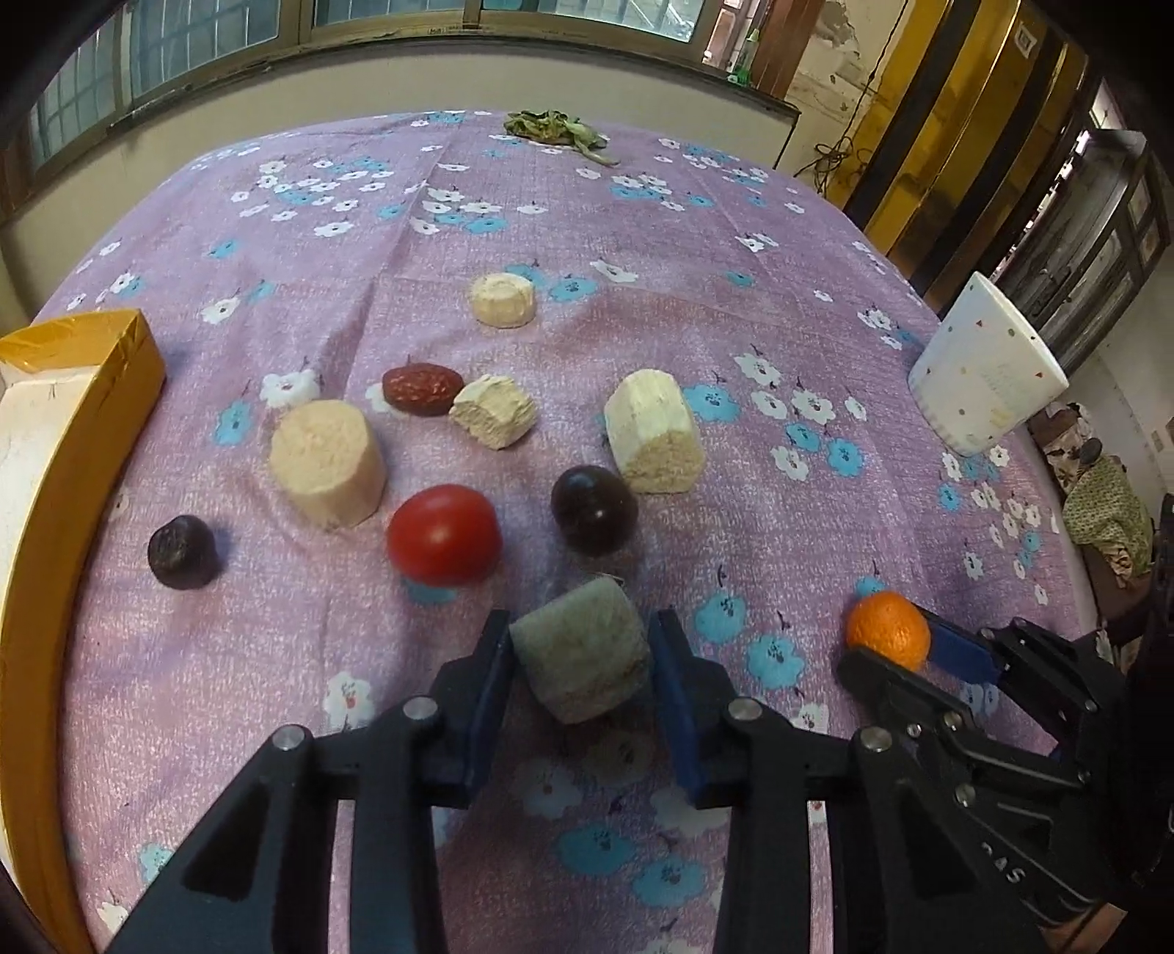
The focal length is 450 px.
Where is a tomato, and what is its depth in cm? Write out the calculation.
Location: (444, 533)
Opposite edges: (432, 487), (453, 587)
Size in the image = √((453 − 432)² + (587 − 487)²) = 102 px
Actual size ≈ 2.8 cm
Distance = focal length × actual size ÷ size in the image = 450 × 2.8 ÷ 102 = 12.4 cm
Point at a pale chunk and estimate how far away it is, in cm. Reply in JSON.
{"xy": [583, 664], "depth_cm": 9.9}
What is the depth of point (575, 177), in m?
0.30
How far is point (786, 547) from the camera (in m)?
0.16
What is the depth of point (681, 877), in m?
0.10
